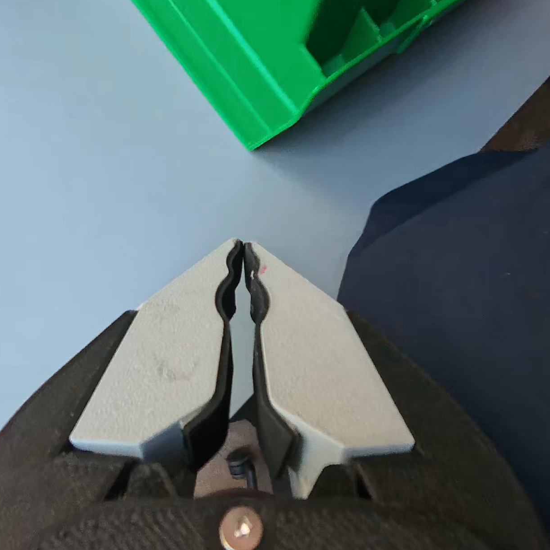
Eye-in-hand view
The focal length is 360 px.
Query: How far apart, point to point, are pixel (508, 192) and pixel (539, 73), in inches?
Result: around 7.2 in
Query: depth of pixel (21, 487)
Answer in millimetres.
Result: around 54 mm
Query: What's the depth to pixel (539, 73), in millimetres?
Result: around 269 mm
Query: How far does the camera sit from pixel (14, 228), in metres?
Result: around 0.181 m
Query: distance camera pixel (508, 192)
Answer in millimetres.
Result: around 152 mm
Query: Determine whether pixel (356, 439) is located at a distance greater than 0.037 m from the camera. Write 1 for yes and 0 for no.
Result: 1
